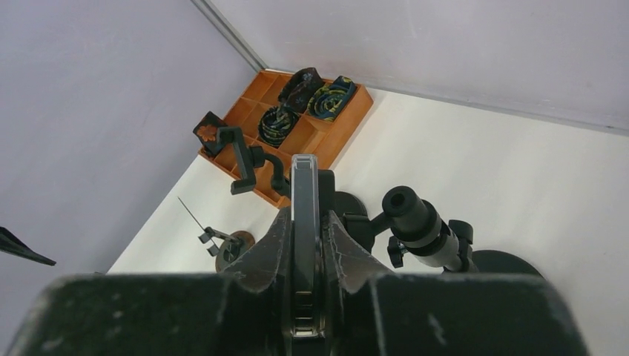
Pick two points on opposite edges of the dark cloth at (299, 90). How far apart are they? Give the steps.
Actual span ≈ 9.3 cm
Opposite edges: (288, 107), (315, 69)
Span in pixels = √((315 − 288)² + (107 − 69)²) = 47 px
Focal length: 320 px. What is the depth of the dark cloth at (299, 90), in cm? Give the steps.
Depth = focal length × actual span ÷ span in pixels = 320 × 9.3 ÷ 47 = 63.3 cm
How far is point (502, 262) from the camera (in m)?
0.35
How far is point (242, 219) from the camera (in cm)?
63.0
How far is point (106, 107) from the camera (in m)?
0.74
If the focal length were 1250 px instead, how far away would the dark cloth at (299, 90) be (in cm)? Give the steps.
Depth = focal length × actual span ÷ span in pixels = 1250 × 9.3 ÷ 47 = 247.3 cm
